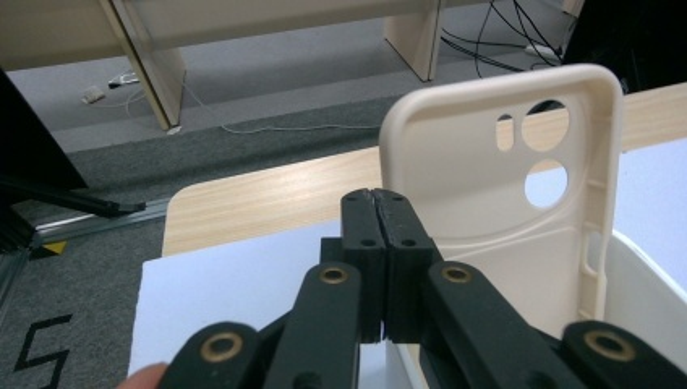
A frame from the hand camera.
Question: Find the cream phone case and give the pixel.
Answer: [477, 201]

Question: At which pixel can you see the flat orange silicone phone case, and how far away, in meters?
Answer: I'd need a view that shows the flat orange silicone phone case, and this one doesn't.

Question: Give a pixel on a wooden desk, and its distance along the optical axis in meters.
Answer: [260, 201], 0.32 m

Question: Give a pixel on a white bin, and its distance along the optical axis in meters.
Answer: [647, 284], 0.12 m

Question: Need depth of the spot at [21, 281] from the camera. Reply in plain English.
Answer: The z-distance from the camera to the spot at [21, 281] is 1.11 m.

